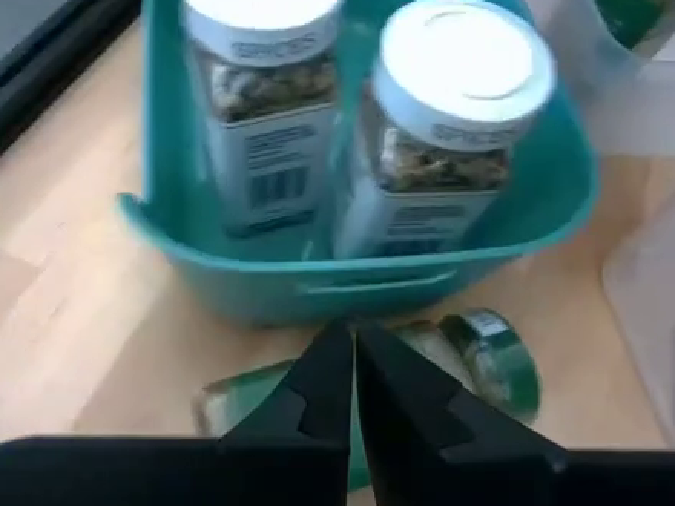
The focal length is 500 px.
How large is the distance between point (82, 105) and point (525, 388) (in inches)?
9.11

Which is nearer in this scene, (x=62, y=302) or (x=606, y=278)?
(x=62, y=302)

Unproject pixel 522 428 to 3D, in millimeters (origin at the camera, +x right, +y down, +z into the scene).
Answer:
(23, 22, 64)

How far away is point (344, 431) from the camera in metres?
0.061

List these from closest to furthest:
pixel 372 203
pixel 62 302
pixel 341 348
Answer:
pixel 341 348, pixel 372 203, pixel 62 302

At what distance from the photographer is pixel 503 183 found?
6.06 inches

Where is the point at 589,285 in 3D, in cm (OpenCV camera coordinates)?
(11.5, 1.5, 23.9)

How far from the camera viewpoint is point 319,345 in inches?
3.54

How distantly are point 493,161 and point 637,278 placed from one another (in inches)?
4.55

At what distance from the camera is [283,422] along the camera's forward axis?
2.43 inches

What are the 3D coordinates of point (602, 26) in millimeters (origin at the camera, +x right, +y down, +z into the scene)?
(113, -97, 223)

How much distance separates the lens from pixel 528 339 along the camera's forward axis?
0.220 meters

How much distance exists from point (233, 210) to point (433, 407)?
0.142 m

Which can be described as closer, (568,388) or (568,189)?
(568,189)

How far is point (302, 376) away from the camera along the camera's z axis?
0.076 m

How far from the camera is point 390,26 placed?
13.1 centimetres

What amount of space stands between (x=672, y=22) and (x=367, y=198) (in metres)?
0.182

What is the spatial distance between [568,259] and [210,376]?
0.565 feet

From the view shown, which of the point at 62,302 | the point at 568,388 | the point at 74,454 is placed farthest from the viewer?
the point at 568,388

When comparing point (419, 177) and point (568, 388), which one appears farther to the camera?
point (568, 388)

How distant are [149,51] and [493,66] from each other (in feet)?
0.429

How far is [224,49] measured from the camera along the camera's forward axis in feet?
0.426

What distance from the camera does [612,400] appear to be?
213mm
